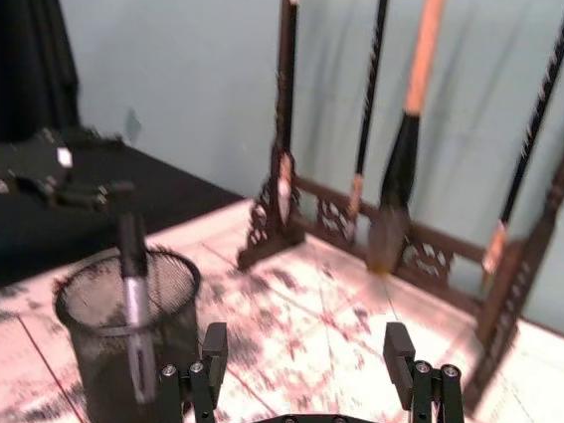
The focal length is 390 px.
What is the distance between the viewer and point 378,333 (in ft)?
1.277

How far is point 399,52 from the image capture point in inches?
15.94

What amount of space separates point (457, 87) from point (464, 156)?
6.8 centimetres

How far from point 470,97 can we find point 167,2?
0.526 meters

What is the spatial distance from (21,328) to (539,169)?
50.6 centimetres

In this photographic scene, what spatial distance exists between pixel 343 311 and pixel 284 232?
0.130m

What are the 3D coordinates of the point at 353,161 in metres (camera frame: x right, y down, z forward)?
(0.088, -0.061, 0.479)

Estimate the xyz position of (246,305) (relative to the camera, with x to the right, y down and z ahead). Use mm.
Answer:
(-39, 102, 429)

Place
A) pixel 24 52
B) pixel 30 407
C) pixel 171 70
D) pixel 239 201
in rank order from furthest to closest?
pixel 24 52 > pixel 171 70 > pixel 239 201 > pixel 30 407

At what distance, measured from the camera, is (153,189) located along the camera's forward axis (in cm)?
71.1

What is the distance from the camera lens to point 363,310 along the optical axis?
0.422 metres

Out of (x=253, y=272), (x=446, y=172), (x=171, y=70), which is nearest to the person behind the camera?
(x=446, y=172)

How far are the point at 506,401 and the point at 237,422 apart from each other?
222mm

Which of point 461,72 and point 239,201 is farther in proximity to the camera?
point 239,201

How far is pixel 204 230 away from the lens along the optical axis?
57.6 centimetres

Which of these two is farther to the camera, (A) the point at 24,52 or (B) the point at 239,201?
(A) the point at 24,52

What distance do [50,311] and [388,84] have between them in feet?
1.409

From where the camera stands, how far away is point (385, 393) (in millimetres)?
322

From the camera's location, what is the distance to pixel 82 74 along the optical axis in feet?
3.166

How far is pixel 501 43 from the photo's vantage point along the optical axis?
33.7 centimetres

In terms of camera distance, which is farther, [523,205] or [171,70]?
[171,70]

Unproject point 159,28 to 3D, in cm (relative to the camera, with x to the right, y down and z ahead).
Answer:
(-21.5, -32.2, 68.8)

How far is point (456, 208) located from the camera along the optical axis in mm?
408
